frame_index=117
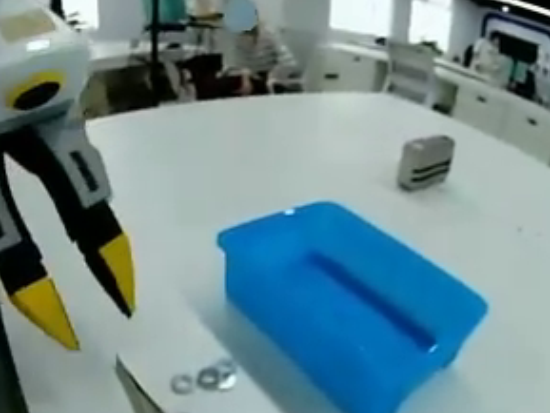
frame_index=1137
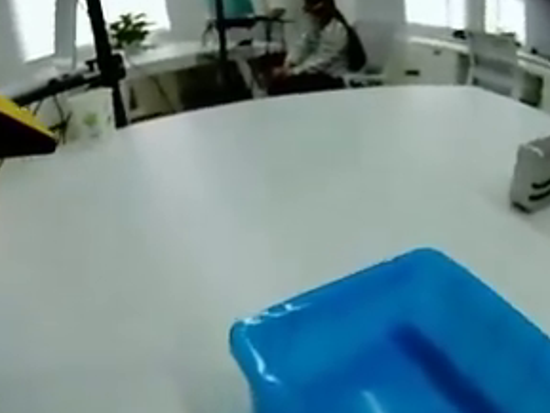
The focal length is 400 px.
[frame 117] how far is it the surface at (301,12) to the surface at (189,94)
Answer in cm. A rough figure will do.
221cm

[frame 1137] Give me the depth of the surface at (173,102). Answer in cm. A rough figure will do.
283cm

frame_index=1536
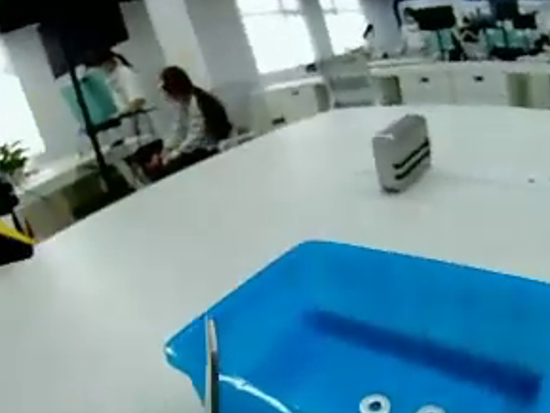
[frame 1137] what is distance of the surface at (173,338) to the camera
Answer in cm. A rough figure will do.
22cm

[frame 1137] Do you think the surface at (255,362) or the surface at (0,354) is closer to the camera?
the surface at (255,362)

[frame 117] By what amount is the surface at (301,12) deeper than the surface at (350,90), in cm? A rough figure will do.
60cm

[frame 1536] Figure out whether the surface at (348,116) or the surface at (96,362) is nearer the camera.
the surface at (96,362)

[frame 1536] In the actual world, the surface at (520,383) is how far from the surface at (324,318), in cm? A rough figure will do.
13cm

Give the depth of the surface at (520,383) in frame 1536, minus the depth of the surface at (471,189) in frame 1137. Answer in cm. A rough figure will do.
-24cm

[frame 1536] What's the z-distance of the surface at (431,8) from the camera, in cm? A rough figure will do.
459cm

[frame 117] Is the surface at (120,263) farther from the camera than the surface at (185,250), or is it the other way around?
the surface at (185,250)

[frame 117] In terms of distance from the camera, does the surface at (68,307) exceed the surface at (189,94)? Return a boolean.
false

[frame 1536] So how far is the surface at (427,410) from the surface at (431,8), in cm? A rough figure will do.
560cm

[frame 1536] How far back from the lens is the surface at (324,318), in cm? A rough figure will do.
25cm

